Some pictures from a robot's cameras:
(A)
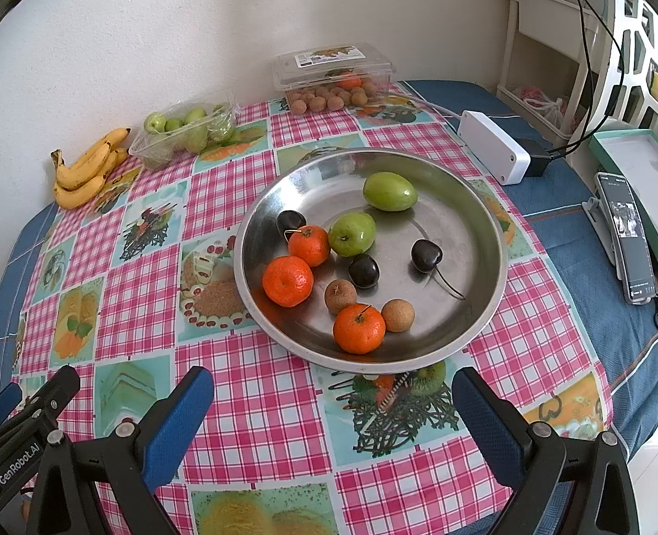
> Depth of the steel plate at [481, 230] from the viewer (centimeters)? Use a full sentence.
As far as I can tell, the steel plate at [481, 230] is 24 cm from the camera.
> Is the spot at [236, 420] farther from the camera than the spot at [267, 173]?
no
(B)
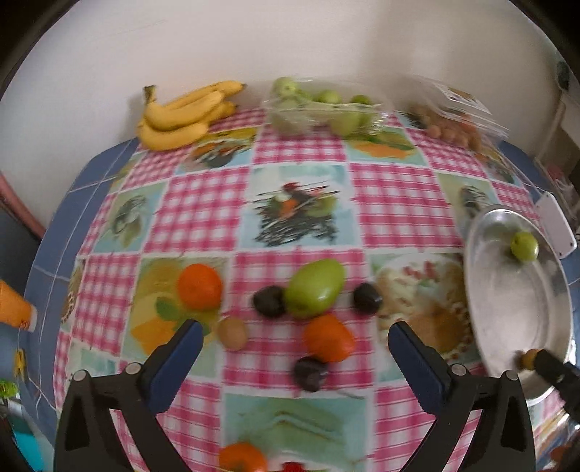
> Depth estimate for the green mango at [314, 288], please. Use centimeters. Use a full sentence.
The picture puts the green mango at [314, 288] at a depth of 16 cm.
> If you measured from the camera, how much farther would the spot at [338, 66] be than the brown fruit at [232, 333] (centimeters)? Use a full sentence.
The front-to-back separation from the brown fruit at [232, 333] back to the spot at [338, 66] is 14 cm.
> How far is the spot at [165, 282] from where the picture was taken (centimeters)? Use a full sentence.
The spot at [165, 282] sits 20 cm from the camera.
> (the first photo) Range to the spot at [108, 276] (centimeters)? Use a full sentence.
The distance between the lens and the spot at [108, 276] is 29 cm.
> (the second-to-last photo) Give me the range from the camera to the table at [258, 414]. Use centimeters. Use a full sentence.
The depth at the table at [258, 414] is 19 cm.
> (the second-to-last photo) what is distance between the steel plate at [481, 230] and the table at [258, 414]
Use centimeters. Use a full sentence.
The distance separating the steel plate at [481, 230] and the table at [258, 414] is roughly 25 cm.
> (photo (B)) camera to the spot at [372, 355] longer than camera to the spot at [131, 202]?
no
